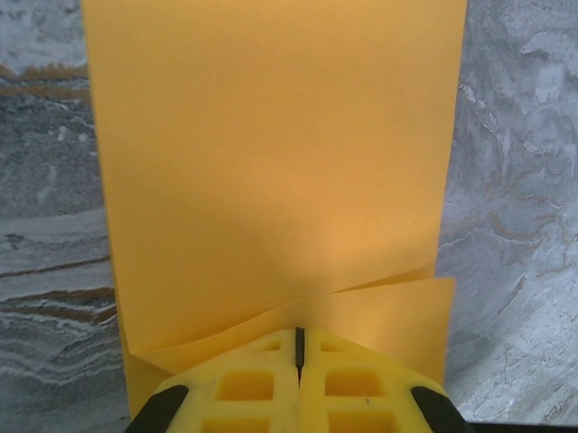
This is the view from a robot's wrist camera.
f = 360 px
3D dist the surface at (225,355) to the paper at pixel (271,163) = 4.2 cm
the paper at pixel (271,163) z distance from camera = 7.9 cm
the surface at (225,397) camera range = 6.8 cm
